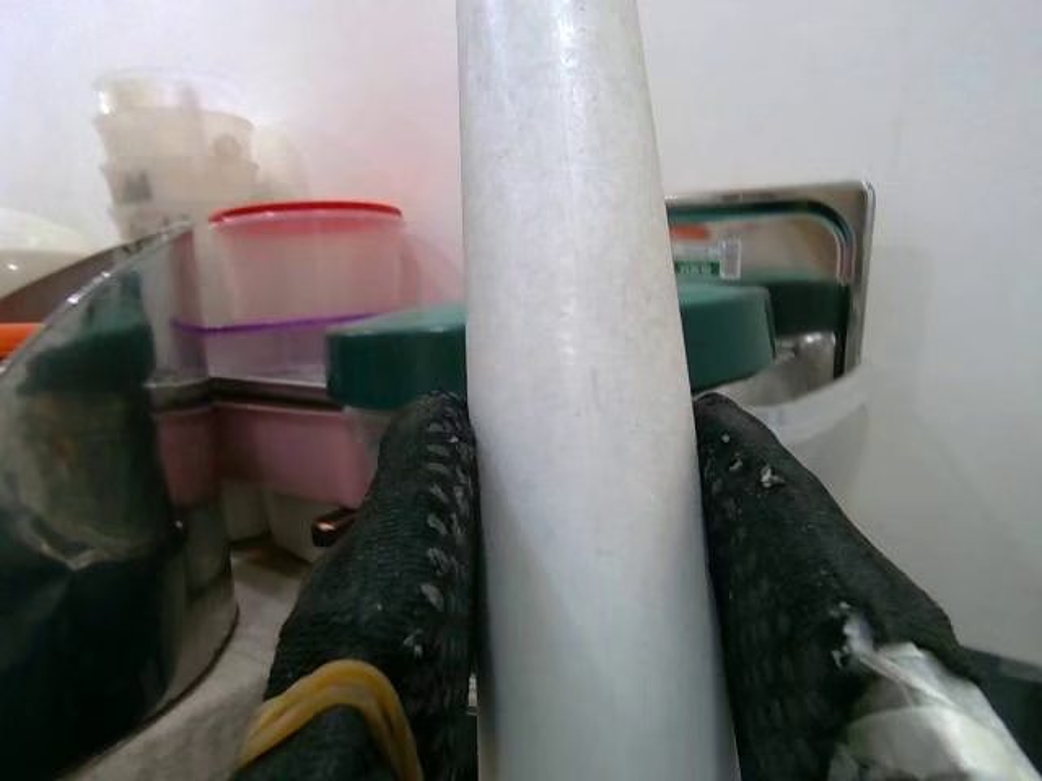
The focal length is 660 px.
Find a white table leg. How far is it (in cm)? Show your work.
Pixel: (578, 326)
Edges: (470, 398), (688, 384)
Size in pixels = √((688 - 470)² + (398 - 384)²) = 218 px
Real size ≈ 2.8 cm
Depth = focal length · real size / size in pixels = 660 · 2.8 / 218 = 8.5 cm
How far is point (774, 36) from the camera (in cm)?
52.3
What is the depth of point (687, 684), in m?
0.071
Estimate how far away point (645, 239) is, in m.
0.087
